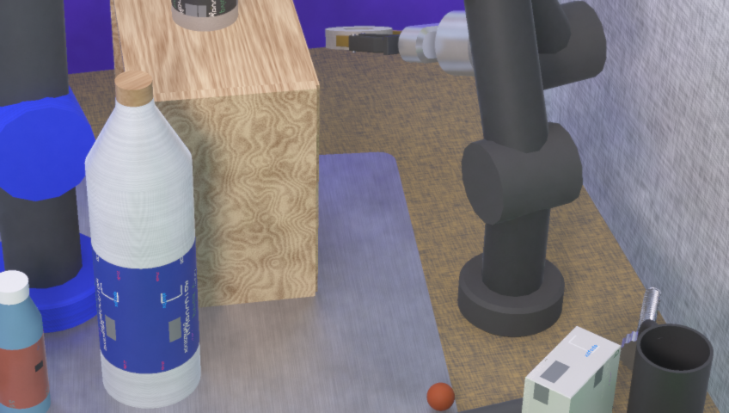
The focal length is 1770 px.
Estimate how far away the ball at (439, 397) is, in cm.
151.7
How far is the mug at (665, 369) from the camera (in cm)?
149.1
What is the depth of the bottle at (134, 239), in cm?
147.8
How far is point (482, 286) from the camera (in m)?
1.66
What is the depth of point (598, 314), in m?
1.69
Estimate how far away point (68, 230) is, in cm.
162.2
